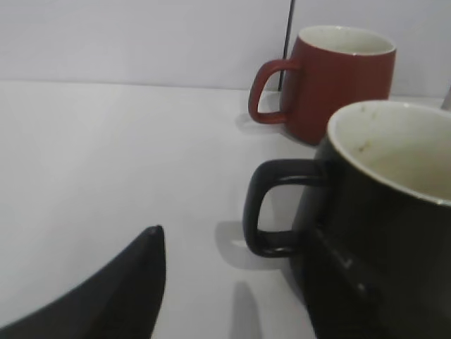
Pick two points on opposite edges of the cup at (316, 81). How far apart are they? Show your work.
Physical size: about 12.7 cm
Edge pixels: (257, 121), (384, 37)
Size in the image = sqrt((384 - 257)^2 + (121 - 37)^2) = 152 px
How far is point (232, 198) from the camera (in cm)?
23.5
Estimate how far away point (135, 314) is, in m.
0.087
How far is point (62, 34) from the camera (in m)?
0.352
